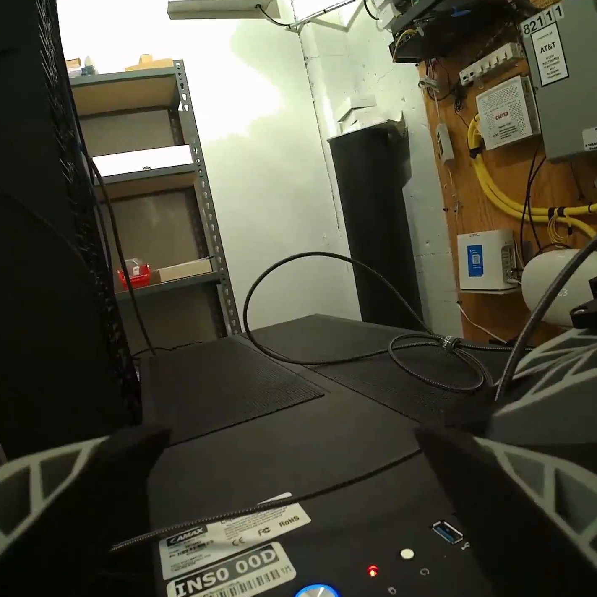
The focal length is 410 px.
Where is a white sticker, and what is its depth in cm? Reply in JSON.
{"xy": [193, 548], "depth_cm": 18.1}
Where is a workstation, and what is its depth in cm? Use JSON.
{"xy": [290, 504], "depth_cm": 20.2}
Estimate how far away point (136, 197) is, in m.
1.591
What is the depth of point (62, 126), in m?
0.522
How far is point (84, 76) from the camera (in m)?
1.241
